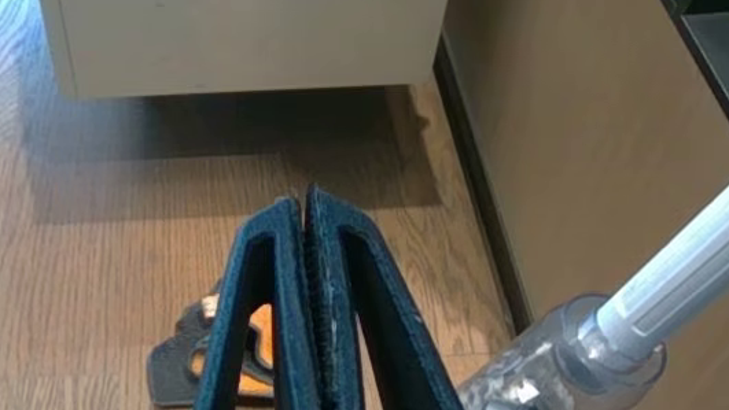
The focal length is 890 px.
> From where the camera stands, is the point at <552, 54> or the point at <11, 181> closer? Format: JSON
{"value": "point at <552, 54>"}
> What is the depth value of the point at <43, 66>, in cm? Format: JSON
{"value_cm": 105.0}
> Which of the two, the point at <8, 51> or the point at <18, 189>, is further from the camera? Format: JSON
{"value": "point at <8, 51>"}
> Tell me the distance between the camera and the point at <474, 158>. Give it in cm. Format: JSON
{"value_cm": 96.5}
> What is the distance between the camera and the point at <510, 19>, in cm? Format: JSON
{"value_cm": 84.7}
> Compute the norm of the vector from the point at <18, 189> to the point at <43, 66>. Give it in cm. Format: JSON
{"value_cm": 20.6}
